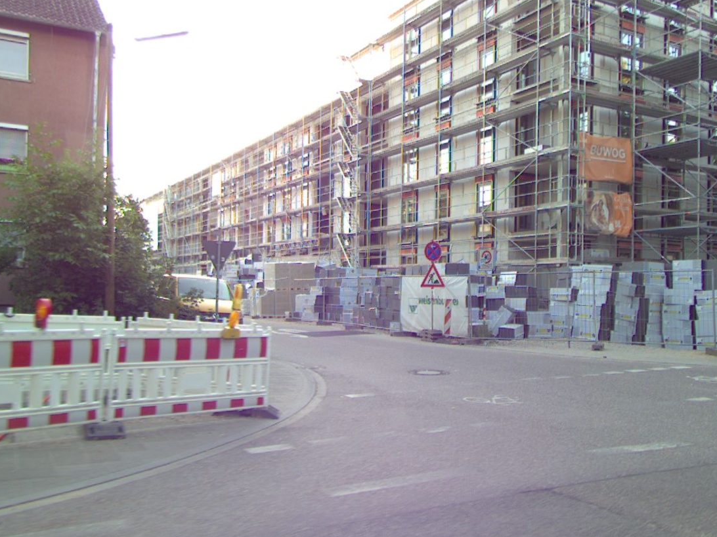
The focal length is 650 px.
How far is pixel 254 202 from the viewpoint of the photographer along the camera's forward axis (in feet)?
182

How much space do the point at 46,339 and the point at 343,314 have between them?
21.4 metres

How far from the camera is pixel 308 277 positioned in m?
35.7

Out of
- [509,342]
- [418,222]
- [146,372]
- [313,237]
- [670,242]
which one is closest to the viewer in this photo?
[146,372]

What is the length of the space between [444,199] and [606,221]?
335 inches

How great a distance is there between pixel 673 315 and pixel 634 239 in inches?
259

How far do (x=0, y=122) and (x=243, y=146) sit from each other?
36034 millimetres

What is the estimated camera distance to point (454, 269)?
2347 centimetres

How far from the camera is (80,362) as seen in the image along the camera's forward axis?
6.64 metres

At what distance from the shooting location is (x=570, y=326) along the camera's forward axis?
868 inches

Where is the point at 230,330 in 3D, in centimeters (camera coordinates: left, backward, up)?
(158, -786, -74)

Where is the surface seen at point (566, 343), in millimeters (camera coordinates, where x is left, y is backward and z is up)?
(-5477, -17431, -1921)

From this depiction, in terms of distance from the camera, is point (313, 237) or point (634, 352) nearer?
point (634, 352)

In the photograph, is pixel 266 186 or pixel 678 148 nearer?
pixel 678 148

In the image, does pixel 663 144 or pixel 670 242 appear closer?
pixel 663 144

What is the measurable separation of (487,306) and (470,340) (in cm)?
406

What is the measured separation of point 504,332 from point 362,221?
66.8 ft

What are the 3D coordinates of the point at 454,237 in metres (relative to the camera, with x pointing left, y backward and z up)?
(-4.52, -30.95, 1.39)

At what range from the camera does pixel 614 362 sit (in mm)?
13753

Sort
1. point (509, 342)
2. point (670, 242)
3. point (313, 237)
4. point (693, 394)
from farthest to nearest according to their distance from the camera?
point (313, 237)
point (670, 242)
point (509, 342)
point (693, 394)

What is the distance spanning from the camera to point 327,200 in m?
41.5

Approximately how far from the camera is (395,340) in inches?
722

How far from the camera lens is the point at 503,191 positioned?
2845cm
